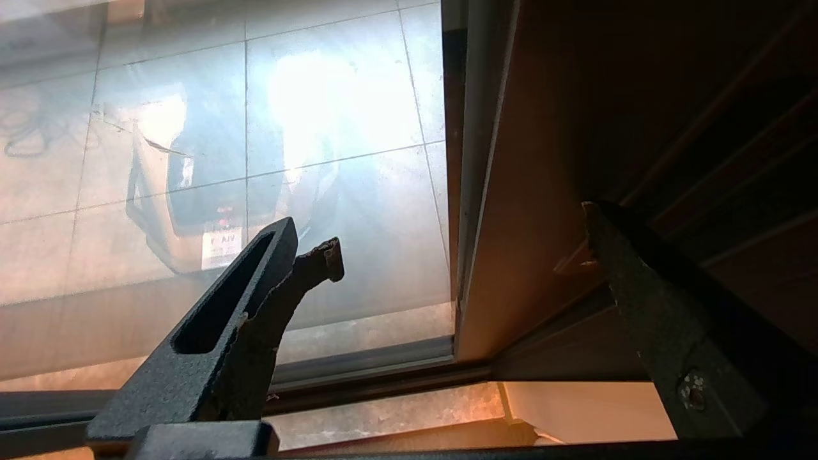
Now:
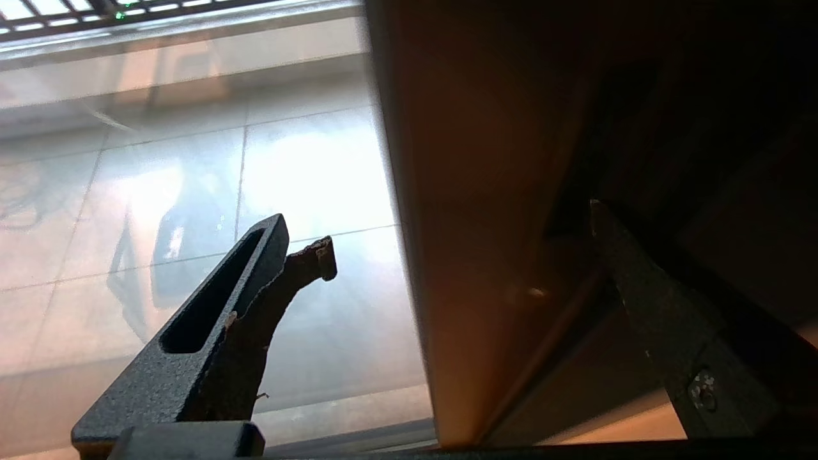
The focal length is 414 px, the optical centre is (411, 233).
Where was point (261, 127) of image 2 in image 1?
[262, 42]
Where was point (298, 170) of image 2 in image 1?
[306, 90]
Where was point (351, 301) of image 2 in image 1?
[366, 226]
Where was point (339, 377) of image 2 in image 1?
[358, 299]
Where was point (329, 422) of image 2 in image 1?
[350, 340]
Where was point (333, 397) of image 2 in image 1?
[354, 317]
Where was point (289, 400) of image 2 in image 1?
[311, 320]
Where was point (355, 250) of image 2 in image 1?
[369, 173]
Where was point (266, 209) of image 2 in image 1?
[277, 132]
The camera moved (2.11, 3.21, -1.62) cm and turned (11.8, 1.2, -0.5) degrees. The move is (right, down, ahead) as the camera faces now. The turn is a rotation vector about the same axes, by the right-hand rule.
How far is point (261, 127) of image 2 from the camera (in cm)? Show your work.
Match in image 1: (262, 42)
Lens distortion: small
Corrected for the turn = (262, 42) rotated by (-11.8, -1.2, 0.5) degrees = (264, 135)
Disparity in y = 135 - 127 = 8 px, too small to triangulate
Depth by eye ~ 176.6 cm
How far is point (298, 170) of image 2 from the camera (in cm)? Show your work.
Match in image 1: (306, 90)
Lens distortion: small
Corrected for the turn = (306, 90) rotated by (-11.8, -1.2, 0.5) degrees = (303, 179)
Disparity in y = 179 - 170 = 9 px, too small to triangulate
Depth by eye ~ 164.7 cm
